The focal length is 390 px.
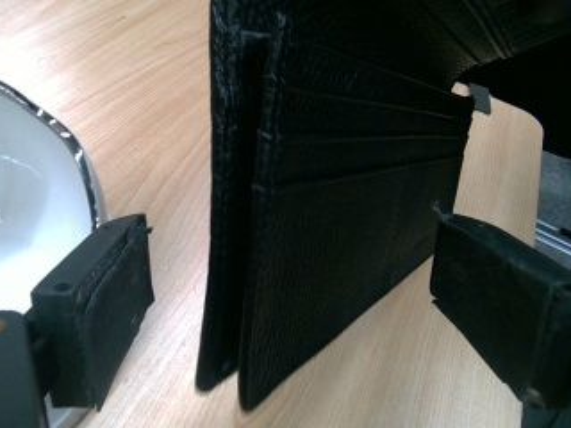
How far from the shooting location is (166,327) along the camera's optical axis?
20.3 cm

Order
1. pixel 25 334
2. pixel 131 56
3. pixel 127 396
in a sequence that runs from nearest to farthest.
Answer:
pixel 25 334 < pixel 127 396 < pixel 131 56

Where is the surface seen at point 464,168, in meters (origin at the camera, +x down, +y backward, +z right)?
(-0.038, -0.339, 0.149)

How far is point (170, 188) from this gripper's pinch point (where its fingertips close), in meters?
0.17

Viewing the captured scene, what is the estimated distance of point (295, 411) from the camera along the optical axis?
0.637 feet

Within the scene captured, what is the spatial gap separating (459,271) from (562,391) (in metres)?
0.03

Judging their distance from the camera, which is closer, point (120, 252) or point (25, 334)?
point (25, 334)

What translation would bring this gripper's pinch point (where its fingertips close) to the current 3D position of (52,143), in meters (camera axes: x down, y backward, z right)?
(-0.038, -0.046, -0.101)

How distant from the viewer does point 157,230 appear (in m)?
0.24

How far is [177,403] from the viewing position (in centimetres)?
18.3

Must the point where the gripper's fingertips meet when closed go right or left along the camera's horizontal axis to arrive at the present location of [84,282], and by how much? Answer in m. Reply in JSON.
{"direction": "left", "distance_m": 0.034}

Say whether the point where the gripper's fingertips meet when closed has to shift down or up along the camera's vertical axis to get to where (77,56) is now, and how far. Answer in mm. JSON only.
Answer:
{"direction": "up", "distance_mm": 145}

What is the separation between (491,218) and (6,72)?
398mm

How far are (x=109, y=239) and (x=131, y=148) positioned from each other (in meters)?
0.21

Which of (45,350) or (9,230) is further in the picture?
(9,230)

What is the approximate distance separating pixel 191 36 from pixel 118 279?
0.36m

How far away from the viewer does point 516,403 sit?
22.3 cm

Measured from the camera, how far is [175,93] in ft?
1.04

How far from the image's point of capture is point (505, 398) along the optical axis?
0.733ft

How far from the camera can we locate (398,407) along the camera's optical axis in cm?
20.7

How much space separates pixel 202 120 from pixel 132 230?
235 mm

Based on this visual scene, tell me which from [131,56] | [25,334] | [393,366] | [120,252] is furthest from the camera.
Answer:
[131,56]

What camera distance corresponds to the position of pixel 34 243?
0.635 feet

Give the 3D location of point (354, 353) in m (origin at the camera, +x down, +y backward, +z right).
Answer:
(0.078, -0.219, 0.038)

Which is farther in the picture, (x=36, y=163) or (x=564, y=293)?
(x=36, y=163)

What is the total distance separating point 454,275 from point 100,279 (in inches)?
2.99

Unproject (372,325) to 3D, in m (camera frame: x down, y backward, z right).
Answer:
(0.065, -0.232, 0.050)
